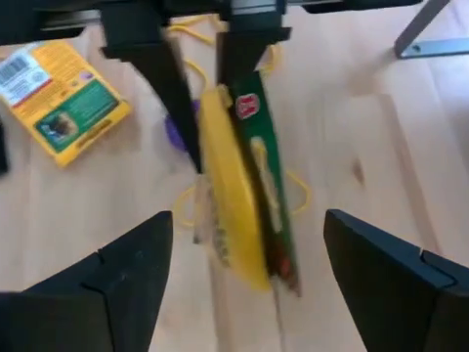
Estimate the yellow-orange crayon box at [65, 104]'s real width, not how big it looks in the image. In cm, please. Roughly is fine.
7 cm

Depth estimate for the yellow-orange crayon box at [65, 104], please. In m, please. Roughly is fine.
0.25 m

